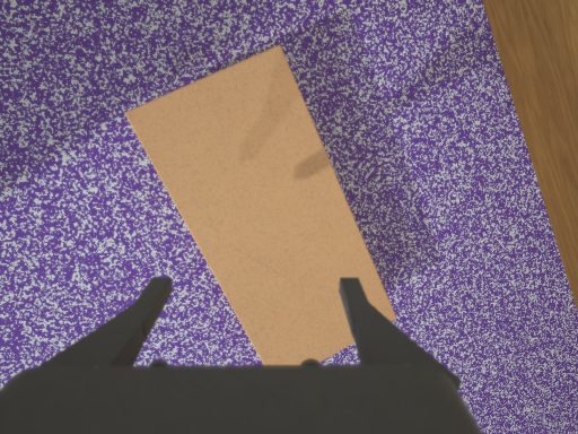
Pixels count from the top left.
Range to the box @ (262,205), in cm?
18.4 cm.
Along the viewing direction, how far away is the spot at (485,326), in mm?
266 mm.
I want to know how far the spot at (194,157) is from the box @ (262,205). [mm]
44 mm.
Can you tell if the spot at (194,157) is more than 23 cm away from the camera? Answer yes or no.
No.
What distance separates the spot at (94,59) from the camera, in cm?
18.5 cm.
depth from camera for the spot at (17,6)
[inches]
6.9 in.
